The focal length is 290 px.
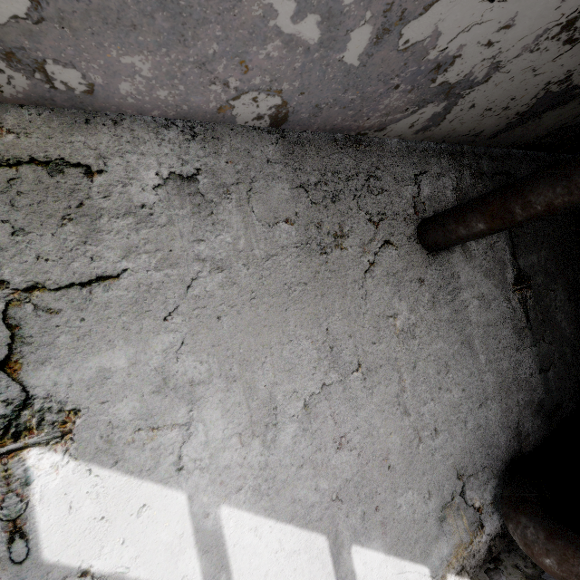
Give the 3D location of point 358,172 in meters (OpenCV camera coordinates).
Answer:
(1.06, -1.81, 4.48)

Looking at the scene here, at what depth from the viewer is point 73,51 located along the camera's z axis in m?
2.37

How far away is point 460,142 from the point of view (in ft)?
18.7

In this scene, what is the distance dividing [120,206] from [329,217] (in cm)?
256

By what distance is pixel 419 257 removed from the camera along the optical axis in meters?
4.79

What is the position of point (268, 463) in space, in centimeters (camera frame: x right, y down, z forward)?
(-24, 194, 325)

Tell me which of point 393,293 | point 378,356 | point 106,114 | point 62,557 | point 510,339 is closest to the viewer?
point 62,557

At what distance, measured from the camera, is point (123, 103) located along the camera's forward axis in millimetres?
2992

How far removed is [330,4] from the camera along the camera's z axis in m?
2.44

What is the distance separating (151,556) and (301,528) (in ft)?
5.11

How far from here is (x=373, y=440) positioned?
3.89m

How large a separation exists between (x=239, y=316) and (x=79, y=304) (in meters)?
1.54

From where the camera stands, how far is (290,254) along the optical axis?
375 cm

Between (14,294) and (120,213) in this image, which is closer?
(14,294)

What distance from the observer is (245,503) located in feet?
10.1

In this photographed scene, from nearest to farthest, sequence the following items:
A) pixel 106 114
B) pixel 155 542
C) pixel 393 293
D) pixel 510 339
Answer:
pixel 155 542 → pixel 106 114 → pixel 393 293 → pixel 510 339

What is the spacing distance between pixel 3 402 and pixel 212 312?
1.85 m

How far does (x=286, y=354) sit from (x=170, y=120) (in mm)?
3054

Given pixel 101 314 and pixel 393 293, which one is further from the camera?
pixel 393 293

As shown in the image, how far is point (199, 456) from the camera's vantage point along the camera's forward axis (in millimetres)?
2959

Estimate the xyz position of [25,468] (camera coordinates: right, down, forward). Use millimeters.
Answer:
(-2178, 1468, 2391)

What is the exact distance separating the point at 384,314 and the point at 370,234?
1.23 metres

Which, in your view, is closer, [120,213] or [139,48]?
[139,48]
